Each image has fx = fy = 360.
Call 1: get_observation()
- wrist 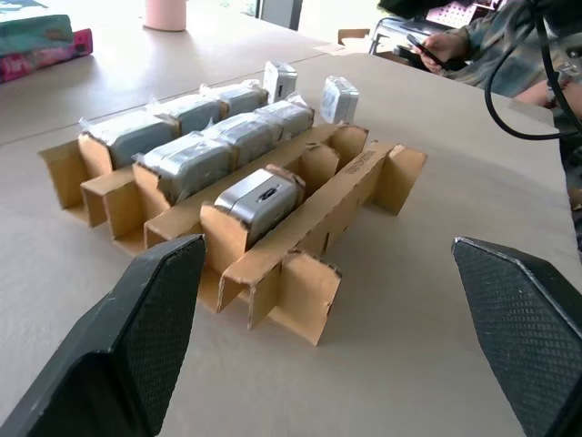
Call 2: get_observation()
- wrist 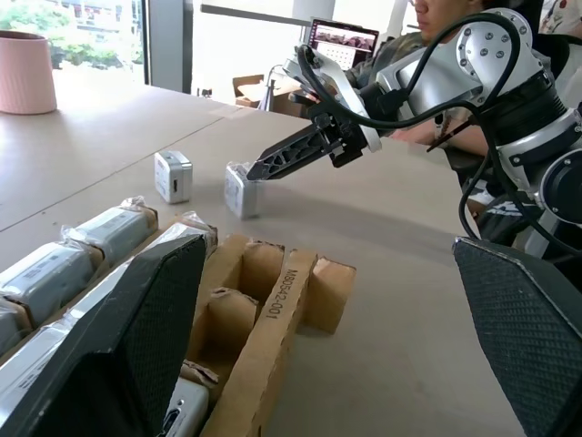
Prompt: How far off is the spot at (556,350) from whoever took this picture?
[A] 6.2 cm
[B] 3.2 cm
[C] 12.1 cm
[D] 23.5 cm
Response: [A]

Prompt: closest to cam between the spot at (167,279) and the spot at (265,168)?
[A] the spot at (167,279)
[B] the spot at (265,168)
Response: [A]

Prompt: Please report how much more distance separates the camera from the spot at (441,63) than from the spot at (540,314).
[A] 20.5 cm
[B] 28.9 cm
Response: [A]

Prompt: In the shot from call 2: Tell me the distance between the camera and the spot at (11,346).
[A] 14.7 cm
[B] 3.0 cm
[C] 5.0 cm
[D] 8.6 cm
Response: [A]

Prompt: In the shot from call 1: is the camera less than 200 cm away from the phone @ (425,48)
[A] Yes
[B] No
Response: [A]

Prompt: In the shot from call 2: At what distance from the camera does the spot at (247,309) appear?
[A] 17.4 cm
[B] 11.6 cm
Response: [A]

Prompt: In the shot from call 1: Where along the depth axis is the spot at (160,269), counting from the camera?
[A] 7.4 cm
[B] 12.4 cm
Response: [A]

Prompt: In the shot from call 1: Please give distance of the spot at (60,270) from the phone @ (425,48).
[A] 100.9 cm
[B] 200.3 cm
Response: [A]

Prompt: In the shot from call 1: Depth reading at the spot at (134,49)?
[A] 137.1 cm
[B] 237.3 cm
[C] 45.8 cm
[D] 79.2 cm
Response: [C]

